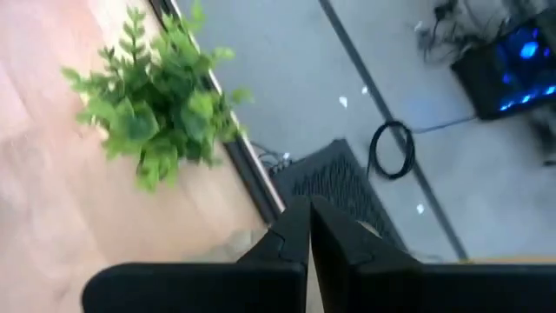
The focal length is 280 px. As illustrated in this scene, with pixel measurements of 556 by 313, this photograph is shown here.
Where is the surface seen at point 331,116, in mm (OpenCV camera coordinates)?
(273, -221, 1455)

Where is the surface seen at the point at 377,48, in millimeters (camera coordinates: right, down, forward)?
(600, -671, 1695)

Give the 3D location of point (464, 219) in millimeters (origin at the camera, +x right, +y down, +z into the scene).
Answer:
(1124, 369, 1679)

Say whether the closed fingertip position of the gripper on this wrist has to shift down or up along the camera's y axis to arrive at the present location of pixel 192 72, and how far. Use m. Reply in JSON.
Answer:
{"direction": "up", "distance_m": 0.075}

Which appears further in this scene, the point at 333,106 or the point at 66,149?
the point at 333,106

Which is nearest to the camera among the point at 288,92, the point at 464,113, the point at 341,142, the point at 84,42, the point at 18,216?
the point at 18,216

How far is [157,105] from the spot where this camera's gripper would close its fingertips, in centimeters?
12.8

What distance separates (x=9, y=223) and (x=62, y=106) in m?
0.119

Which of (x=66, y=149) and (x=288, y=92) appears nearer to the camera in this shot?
(x=66, y=149)

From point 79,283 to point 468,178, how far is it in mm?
2055

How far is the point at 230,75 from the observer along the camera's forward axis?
1.291m

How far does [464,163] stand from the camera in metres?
1.779

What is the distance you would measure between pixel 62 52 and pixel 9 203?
15.9cm

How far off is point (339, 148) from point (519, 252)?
1888mm

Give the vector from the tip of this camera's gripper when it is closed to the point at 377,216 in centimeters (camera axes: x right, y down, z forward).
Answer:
(24.6, 13.1, 61.8)

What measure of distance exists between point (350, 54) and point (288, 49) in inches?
15.42

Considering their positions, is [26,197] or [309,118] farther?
[309,118]

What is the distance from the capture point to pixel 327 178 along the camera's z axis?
69.5cm

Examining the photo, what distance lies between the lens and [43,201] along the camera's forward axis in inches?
10.28

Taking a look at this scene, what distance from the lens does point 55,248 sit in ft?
0.843

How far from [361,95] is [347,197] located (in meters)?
1.012

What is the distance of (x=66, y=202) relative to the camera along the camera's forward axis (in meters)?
0.268

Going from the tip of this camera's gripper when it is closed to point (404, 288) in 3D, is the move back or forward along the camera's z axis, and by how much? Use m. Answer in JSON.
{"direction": "back", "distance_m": 0.071}

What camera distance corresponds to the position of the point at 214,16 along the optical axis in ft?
4.347

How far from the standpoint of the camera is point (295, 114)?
137.5 cm

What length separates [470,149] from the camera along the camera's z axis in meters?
1.831

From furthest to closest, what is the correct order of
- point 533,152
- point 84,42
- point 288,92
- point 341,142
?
point 533,152 → point 288,92 → point 341,142 → point 84,42
